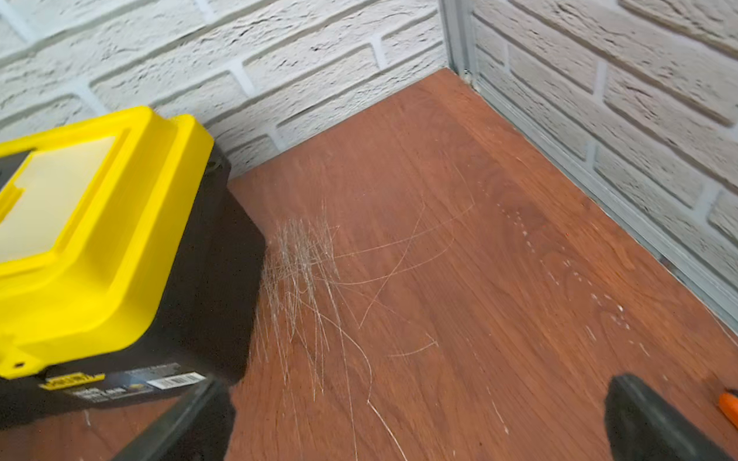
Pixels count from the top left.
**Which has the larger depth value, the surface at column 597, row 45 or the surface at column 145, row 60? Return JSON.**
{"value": "surface at column 145, row 60"}

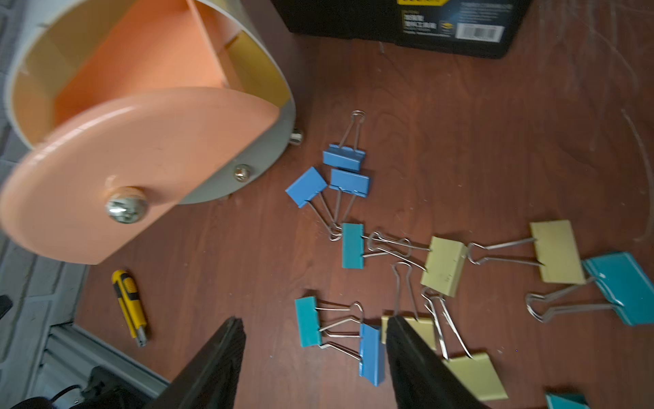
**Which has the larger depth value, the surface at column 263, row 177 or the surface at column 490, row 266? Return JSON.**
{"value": "surface at column 263, row 177"}

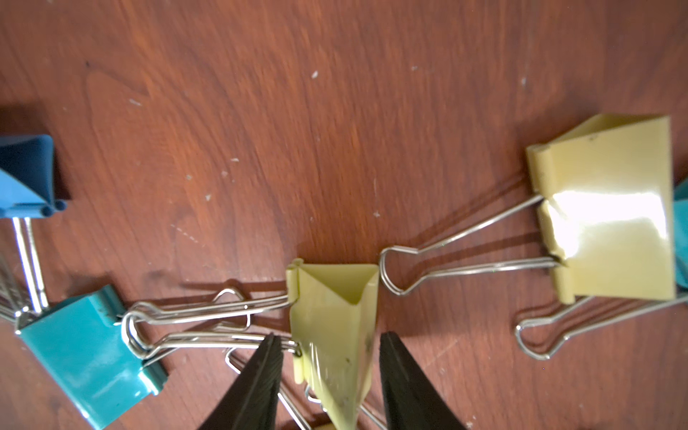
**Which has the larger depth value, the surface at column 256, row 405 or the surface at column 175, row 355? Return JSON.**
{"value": "surface at column 175, row 355"}

